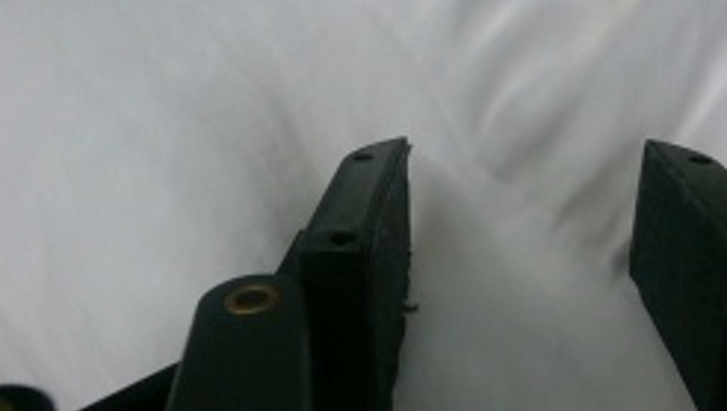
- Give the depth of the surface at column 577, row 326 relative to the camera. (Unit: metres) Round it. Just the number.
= 0.16
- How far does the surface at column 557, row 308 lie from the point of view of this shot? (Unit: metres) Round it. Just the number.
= 0.16
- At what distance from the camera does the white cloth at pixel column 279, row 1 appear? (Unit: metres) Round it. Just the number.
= 0.23
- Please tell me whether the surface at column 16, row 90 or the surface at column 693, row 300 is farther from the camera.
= surface at column 16, row 90
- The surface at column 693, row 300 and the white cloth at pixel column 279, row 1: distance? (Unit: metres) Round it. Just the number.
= 0.18
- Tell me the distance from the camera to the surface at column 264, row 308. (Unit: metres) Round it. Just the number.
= 0.07
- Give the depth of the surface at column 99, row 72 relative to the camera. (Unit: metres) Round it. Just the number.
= 0.22
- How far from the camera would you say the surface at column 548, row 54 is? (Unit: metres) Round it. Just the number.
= 0.20
